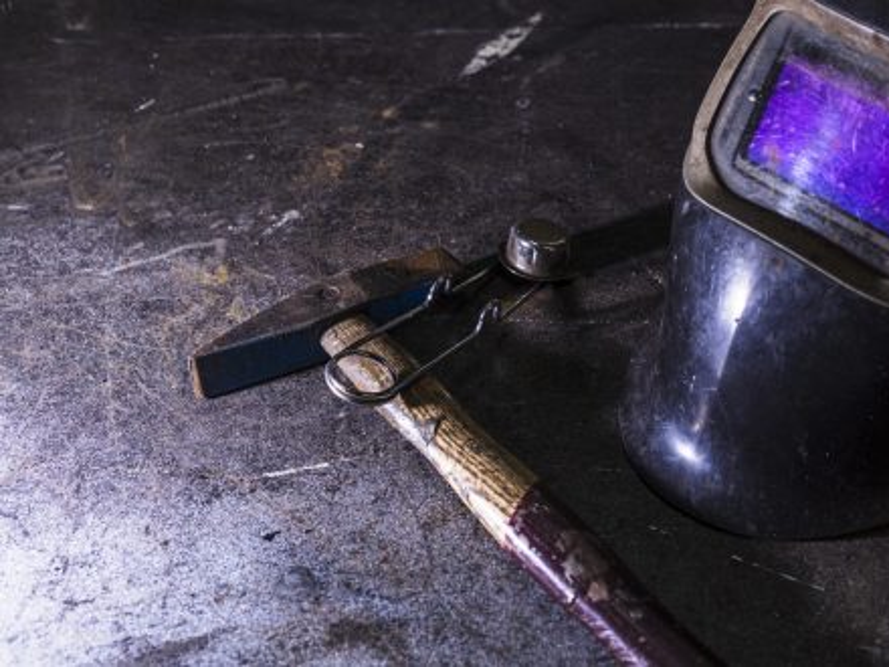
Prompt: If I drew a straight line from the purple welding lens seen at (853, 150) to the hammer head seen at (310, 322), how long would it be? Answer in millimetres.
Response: approx 251 mm

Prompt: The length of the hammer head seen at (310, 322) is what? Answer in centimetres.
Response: Roughly 12.5 cm at its longest.

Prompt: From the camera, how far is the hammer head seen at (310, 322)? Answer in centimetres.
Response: Somewhere near 82.0 cm.

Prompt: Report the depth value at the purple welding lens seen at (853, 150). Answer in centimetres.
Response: Close to 73.1 cm.

